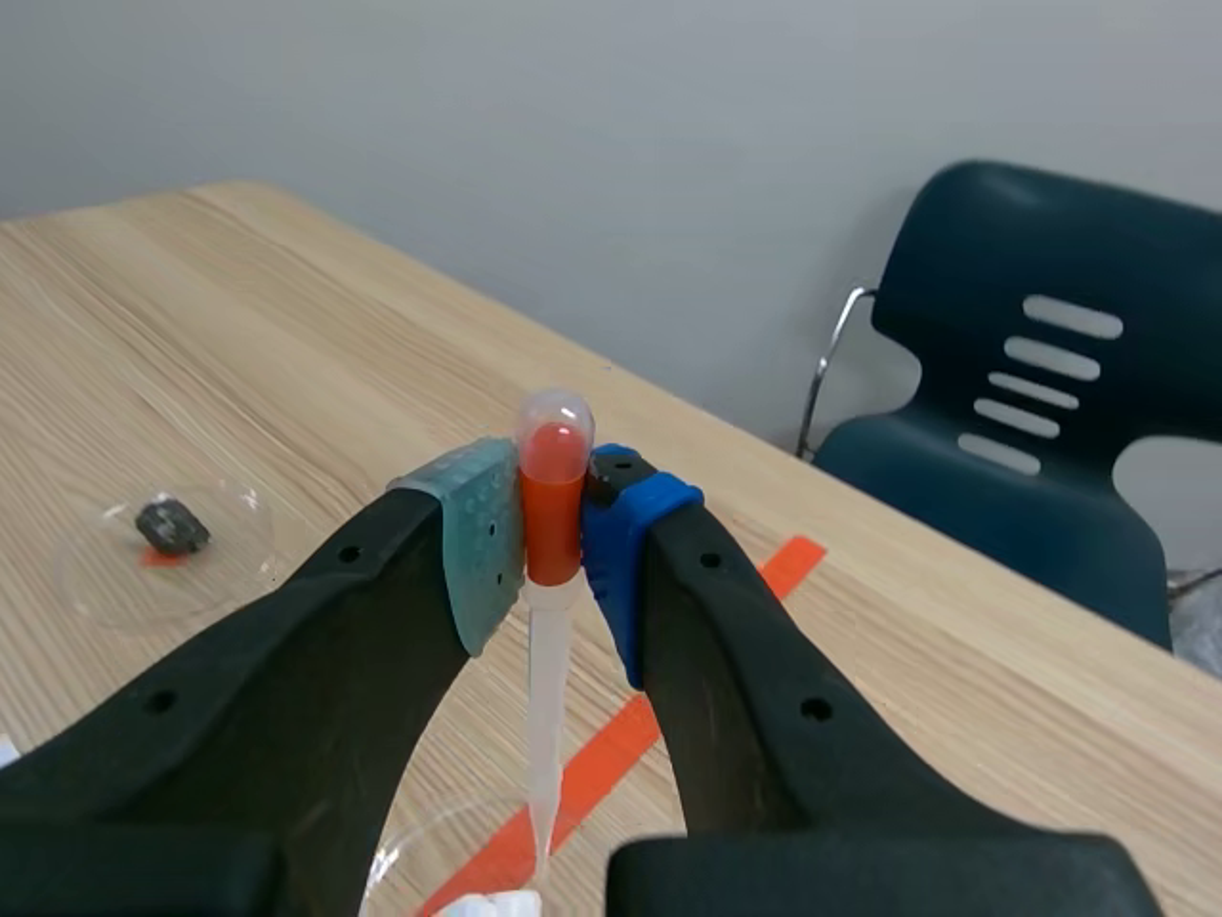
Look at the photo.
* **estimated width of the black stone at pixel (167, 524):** 3.0 cm
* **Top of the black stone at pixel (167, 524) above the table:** 2.3 cm
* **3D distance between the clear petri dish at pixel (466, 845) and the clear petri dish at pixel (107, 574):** 21.4 cm
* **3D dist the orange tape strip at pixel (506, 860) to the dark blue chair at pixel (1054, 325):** 88.7 cm
